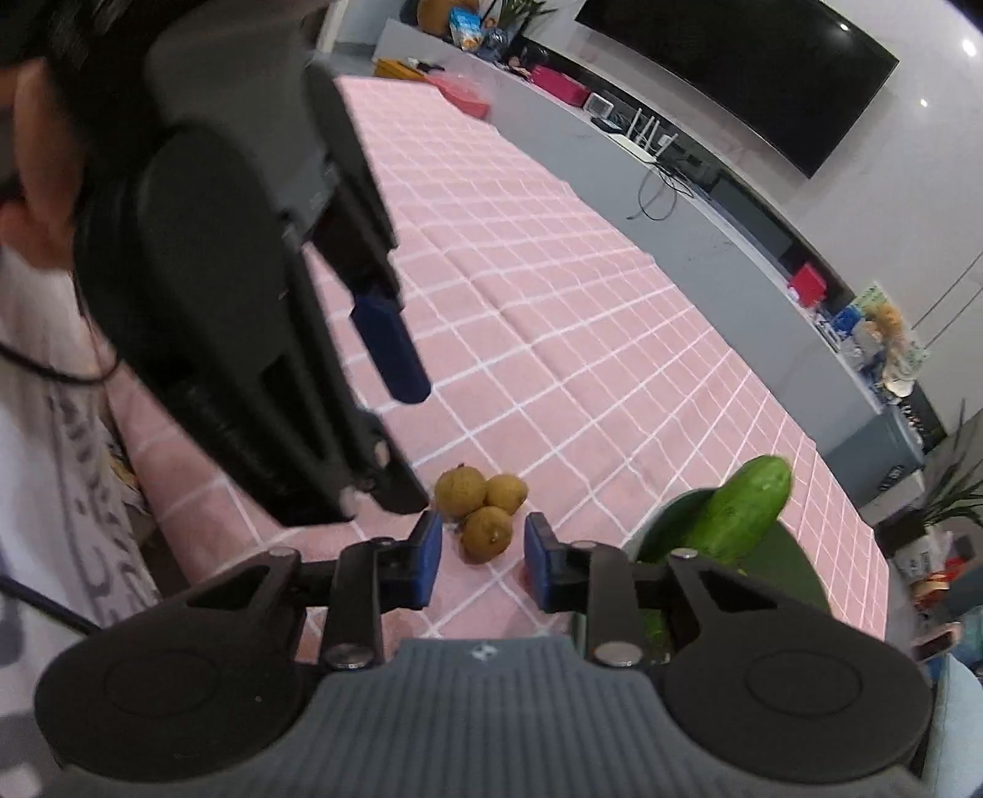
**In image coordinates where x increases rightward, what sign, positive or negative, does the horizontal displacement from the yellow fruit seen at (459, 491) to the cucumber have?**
positive

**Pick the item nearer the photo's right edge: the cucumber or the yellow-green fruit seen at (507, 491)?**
the cucumber

